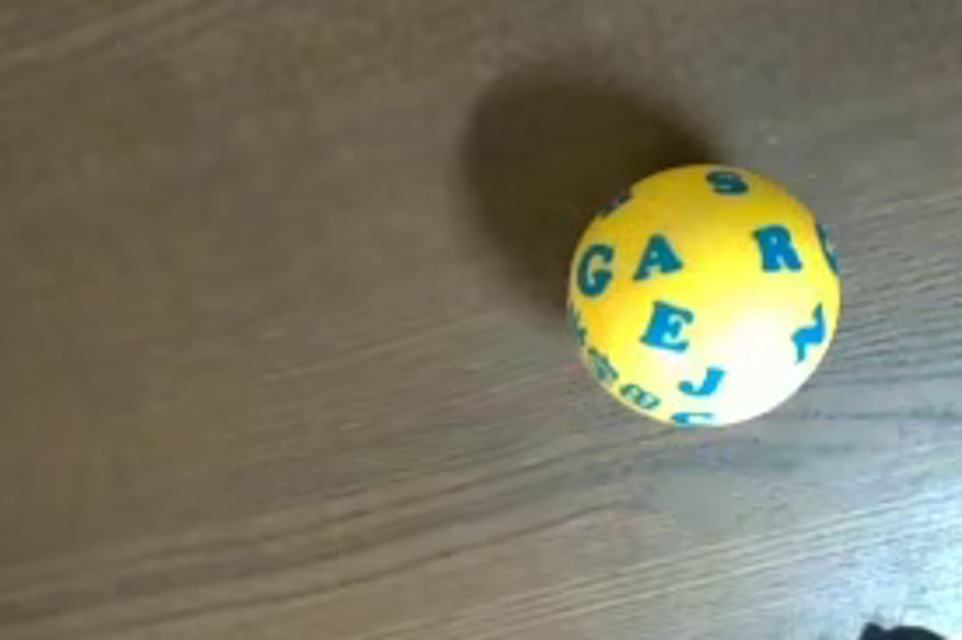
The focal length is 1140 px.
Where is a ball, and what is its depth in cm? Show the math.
Pixel: (701, 313)
Opposite edges: (571, 295), (837, 295)
Span in pixels = 837 - 571 = 266 px
True span ≈ 6.2 cm
Distance from the camera = focal length · true span / span in pixels = 1140 · 6.2 / 266 = 26.6 cm
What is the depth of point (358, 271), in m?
0.33
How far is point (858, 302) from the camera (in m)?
0.32
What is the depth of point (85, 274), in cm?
33.6
